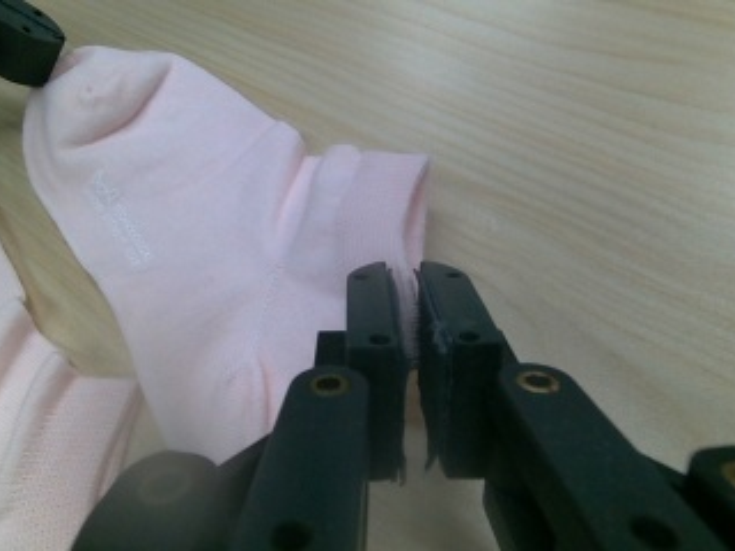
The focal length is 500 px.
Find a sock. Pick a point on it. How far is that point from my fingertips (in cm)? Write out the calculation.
Where the fingertips would meet: pixel (399, 304), depth ≈ 11.2 cm
Sock: pixel (219, 226), depth ≈ 15.0 cm
Ahead = object depth − fingertip depth = 15.0 − 11.2 = 3.8 cm
Right of the fingertips ≈ -5.1 cm
Down from the fingertips ≈ -2.1 cm
Straight-line distance = √(ahead² + right² + down²) = √(3.8² + (-5.1)² + (-2.1)²) = 6.7 cm
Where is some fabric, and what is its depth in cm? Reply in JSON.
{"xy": [1, 430], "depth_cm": 12.8}
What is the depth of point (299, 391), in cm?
6.8
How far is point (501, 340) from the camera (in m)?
0.075
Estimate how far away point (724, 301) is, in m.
0.123
